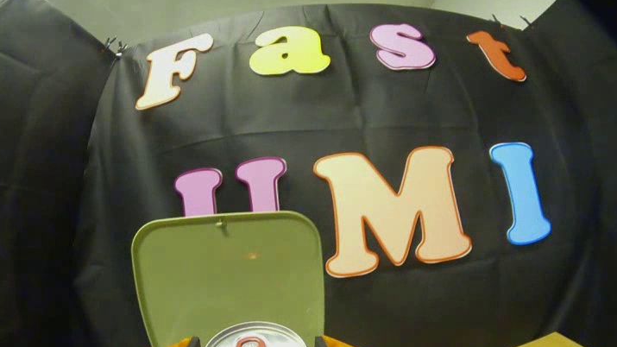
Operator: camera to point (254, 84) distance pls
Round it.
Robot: About 70 cm
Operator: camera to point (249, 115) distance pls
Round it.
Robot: About 67 cm
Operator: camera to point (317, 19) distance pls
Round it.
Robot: About 78 cm
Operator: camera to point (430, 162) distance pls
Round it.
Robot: About 60 cm
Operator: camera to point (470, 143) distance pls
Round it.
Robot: About 61 cm
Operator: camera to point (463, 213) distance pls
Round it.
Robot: About 56 cm
